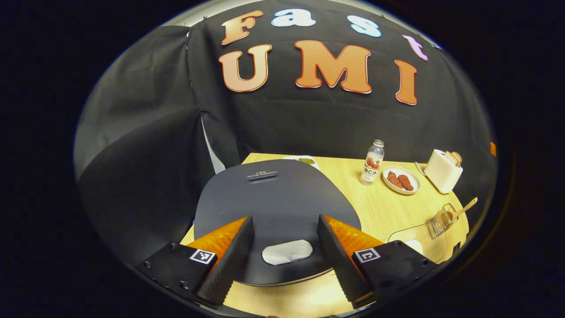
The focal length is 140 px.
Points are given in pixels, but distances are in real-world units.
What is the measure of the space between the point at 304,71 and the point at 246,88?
12.64 inches

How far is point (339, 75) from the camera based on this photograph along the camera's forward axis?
1.612 ft

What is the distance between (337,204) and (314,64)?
2.142 ft

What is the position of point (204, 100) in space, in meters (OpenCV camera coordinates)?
(-0.506, -0.446, 0.733)

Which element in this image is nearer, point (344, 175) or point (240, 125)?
point (344, 175)

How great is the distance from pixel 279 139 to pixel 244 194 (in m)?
0.596

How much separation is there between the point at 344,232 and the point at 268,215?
3.67 inches

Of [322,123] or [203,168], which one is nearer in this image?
[322,123]

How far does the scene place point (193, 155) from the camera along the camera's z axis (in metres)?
0.779

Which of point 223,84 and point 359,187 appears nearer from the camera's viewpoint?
point 359,187

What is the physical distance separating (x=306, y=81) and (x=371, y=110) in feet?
1.151

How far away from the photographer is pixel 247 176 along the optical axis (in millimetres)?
231

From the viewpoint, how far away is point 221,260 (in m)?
0.064

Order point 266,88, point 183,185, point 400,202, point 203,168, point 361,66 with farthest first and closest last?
1. point 203,168
2. point 183,185
3. point 266,88
4. point 361,66
5. point 400,202

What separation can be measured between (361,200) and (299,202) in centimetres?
37.4

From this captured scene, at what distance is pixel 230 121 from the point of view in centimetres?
84.9

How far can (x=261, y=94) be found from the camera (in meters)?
0.643

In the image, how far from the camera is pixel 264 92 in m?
0.634

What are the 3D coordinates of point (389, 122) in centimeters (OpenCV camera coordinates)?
(54.4, -22.6, 54.1)

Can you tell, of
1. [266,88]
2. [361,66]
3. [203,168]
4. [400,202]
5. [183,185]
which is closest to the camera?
[400,202]

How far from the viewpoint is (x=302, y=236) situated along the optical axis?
0.135 m

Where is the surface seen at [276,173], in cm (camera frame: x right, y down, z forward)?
(-1.0, 2.3, 23.5)

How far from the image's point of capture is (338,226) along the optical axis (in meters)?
0.117
